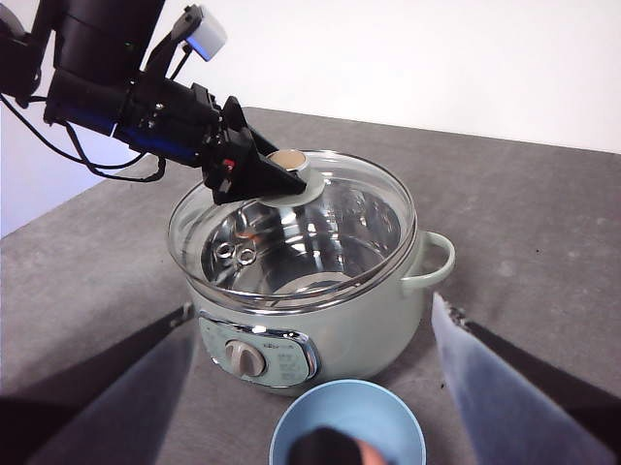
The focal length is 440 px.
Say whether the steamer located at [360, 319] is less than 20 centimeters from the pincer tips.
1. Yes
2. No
2.
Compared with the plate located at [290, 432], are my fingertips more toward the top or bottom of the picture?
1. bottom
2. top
2.
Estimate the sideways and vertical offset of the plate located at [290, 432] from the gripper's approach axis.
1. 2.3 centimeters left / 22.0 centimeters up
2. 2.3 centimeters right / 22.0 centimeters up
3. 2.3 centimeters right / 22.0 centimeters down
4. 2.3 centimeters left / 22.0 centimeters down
4.
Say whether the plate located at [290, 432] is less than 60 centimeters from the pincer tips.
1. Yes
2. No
1.
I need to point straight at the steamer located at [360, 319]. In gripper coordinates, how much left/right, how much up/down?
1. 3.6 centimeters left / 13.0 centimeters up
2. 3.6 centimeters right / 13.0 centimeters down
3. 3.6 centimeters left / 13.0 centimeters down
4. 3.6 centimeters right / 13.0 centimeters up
2.
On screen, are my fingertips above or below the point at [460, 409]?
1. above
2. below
1.
